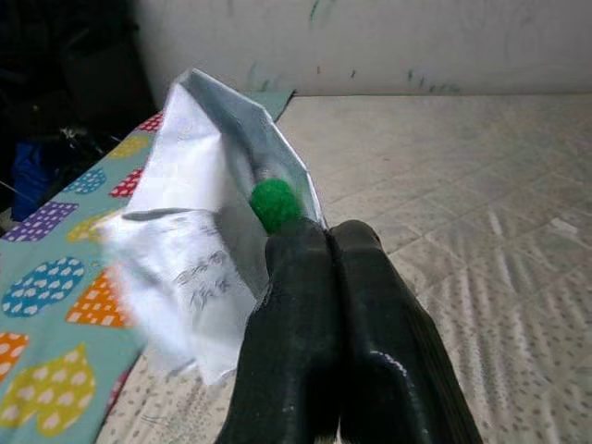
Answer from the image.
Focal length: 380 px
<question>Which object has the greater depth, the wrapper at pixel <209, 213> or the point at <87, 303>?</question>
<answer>The point at <87, 303></answer>
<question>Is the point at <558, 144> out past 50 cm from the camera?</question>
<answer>Yep</answer>
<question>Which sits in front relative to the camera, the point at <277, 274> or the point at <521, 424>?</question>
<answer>The point at <277, 274></answer>
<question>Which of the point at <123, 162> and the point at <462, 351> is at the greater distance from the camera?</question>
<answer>The point at <123, 162></answer>
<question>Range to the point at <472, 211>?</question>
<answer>71.2 cm</answer>
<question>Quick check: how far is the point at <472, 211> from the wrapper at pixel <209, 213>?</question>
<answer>71.1 cm</answer>
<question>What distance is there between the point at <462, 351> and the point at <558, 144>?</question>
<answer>65.0 cm</answer>
